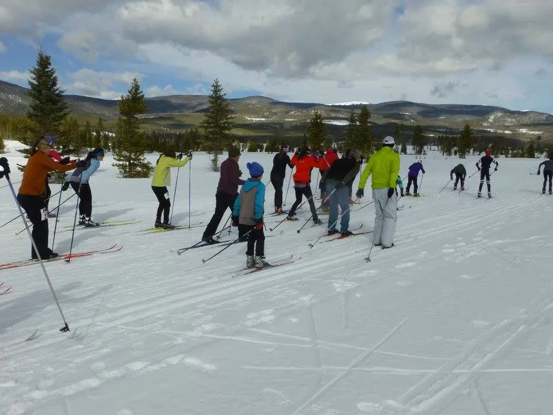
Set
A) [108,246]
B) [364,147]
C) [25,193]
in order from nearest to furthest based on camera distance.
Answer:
[25,193] → [108,246] → [364,147]

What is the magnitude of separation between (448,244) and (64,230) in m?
9.50

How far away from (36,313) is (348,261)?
4841mm

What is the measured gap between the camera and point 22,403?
2.97 m

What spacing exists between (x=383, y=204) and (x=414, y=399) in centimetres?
526

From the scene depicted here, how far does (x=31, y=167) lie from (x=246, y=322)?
514 cm

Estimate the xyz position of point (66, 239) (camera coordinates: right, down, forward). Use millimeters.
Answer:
(-5159, 785, 9297)

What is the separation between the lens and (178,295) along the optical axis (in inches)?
210

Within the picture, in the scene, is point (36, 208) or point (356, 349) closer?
point (356, 349)

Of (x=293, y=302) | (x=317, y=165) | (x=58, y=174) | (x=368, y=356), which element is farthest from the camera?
(x=58, y=174)

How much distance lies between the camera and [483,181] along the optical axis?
16750 millimetres

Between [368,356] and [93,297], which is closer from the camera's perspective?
[368,356]

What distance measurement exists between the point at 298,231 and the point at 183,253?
3.19m

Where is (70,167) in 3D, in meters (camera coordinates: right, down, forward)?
(-3.77, -0.73, 6.88)

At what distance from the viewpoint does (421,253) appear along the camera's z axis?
749cm

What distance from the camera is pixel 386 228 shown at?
7.93 meters

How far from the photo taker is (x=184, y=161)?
951 cm

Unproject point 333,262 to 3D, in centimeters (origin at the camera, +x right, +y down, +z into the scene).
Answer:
(100, 97, 696)

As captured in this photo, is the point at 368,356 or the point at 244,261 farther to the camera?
the point at 244,261

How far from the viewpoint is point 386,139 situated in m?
8.04

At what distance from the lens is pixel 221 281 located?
5949 millimetres

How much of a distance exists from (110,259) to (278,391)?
5425mm

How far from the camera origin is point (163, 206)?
1039 centimetres
